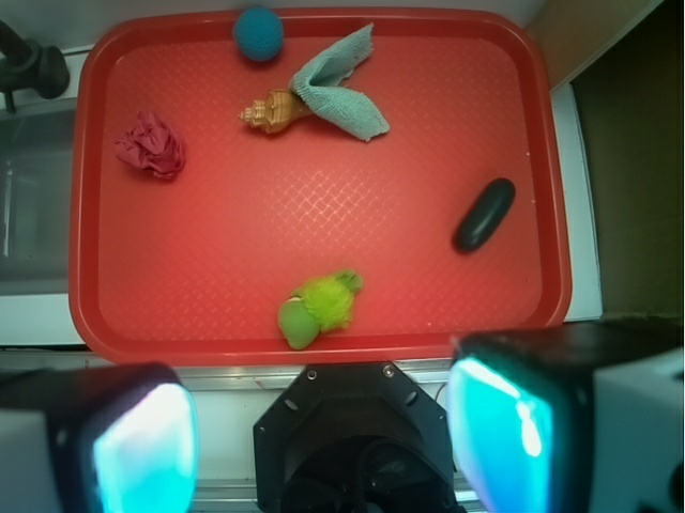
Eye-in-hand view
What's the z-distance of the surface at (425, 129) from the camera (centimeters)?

30.1

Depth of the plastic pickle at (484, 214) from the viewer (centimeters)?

27.6

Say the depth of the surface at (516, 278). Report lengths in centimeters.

29.3

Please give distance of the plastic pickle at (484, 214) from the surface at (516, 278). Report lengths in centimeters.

6.5

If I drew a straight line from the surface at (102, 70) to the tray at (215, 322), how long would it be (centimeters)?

24.0

